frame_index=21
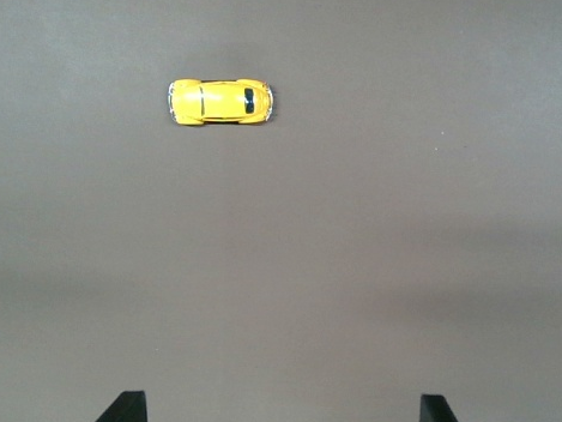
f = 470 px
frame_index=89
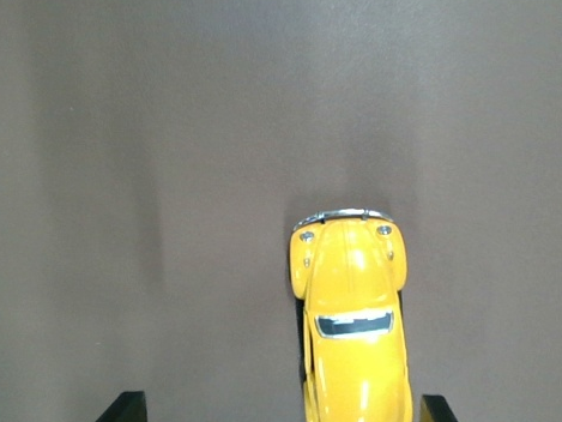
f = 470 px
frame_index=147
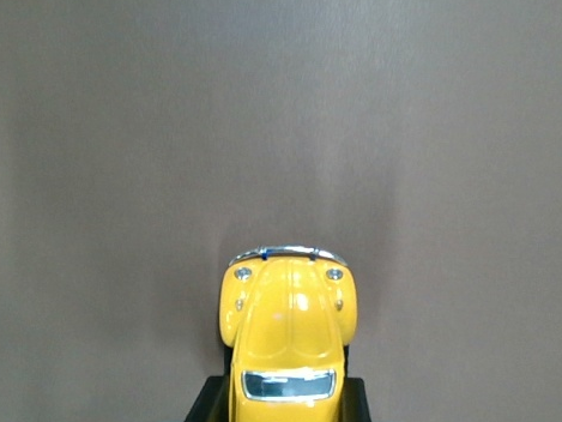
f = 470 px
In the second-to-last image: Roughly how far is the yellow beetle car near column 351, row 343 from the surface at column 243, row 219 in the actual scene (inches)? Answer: about 2.8in
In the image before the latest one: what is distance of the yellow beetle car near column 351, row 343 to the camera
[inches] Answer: about 6.7in
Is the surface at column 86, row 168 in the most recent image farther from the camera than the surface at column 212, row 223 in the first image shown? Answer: no
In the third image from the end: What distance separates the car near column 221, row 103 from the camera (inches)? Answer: about 19.6in
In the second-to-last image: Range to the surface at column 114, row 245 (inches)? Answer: about 8.2in
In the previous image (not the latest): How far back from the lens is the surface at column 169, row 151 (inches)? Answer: about 8.0in
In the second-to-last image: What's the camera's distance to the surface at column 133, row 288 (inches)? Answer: about 8.2in
